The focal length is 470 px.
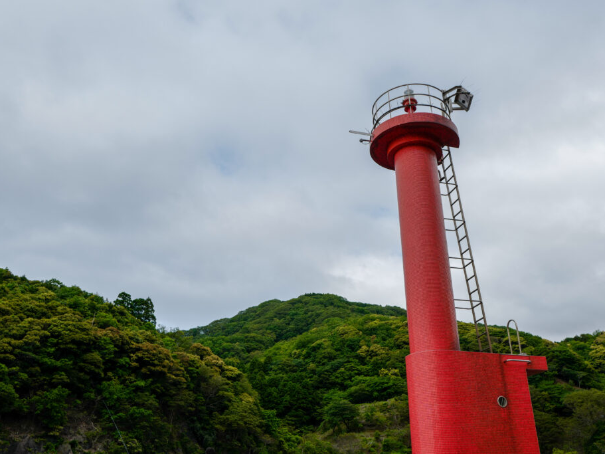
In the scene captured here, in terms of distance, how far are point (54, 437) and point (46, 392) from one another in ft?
7.62

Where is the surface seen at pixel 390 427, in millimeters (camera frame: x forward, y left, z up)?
(41530, -7841, -17756)

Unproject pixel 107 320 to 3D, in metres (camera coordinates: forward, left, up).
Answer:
(31.47, 12.80, -6.12)

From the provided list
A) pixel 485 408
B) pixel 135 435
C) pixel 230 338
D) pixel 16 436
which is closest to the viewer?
pixel 485 408

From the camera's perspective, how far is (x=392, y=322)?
6540 centimetres

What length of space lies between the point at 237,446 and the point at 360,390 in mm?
18721

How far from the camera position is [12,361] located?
22682 mm

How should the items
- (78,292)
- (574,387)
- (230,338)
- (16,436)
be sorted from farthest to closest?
(230,338) > (574,387) > (78,292) > (16,436)

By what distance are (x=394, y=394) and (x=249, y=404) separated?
19.3 meters

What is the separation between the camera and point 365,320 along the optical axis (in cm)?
6856

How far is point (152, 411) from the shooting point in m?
27.4

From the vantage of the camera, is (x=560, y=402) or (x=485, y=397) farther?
(x=560, y=402)

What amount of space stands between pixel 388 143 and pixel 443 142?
145 cm

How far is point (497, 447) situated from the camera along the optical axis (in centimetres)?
930

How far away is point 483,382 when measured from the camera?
31.7 feet

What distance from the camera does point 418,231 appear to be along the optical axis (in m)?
10.9

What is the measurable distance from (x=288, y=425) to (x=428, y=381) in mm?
38057

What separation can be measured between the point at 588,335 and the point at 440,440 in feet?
240

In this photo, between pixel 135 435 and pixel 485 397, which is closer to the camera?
pixel 485 397

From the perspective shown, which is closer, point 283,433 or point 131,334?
point 131,334

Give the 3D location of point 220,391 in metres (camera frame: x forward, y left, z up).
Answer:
(33.76, 5.84, -11.67)

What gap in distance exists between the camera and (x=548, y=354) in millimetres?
49127

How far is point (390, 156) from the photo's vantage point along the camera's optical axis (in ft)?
40.6
